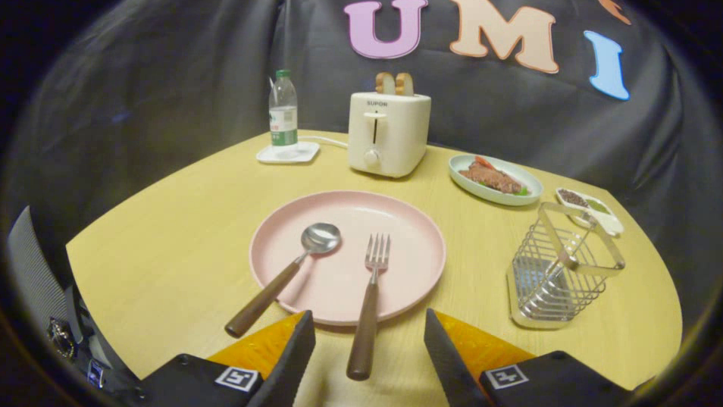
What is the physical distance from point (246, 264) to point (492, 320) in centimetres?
28.0

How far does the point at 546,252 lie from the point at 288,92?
0.570 m

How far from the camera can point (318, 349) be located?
17.4cm

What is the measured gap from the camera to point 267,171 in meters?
0.502

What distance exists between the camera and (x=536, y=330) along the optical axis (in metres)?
0.173

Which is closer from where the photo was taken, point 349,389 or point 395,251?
point 349,389

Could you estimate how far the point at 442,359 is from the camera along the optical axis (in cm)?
9.7

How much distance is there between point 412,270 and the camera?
253 millimetres

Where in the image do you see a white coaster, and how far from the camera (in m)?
(298, 155), 0.566 m

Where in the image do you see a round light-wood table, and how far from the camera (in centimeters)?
(173,268), 24.2 centimeters

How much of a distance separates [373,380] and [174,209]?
443 millimetres

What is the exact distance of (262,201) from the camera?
390 mm

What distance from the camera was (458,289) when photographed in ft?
0.782

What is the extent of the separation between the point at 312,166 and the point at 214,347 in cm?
44.3

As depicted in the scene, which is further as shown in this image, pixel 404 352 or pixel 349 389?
pixel 404 352

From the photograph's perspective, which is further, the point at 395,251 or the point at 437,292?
the point at 395,251

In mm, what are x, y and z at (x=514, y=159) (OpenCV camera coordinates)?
(505, -177, 707)

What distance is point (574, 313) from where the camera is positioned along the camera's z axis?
156 millimetres

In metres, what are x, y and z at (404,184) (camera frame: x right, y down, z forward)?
(0.080, -0.042, 0.464)
